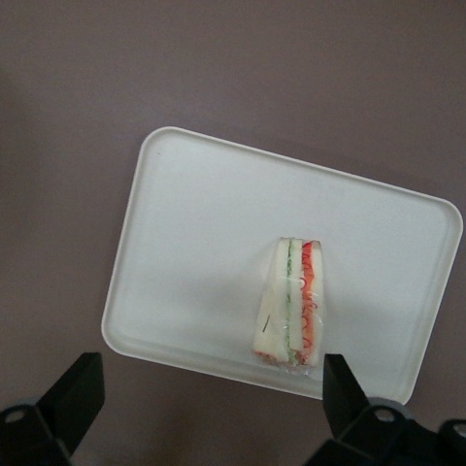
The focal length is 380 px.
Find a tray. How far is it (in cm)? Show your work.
Location: (203, 233)
Edge pixels: (121, 234), (435, 313)
Span in the image = sqrt((435 - 121)^2 + (313 - 234)^2) = 324 px
Real span: about 38.0 cm
Distance from the camera = focal length * real span / span in the image = 380 * 38.0 / 324 = 44.6 cm
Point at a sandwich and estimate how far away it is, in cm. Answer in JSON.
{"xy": [293, 306], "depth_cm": 37.2}
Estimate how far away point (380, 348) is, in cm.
44.9
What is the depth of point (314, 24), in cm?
41.1
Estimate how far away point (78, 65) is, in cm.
40.7
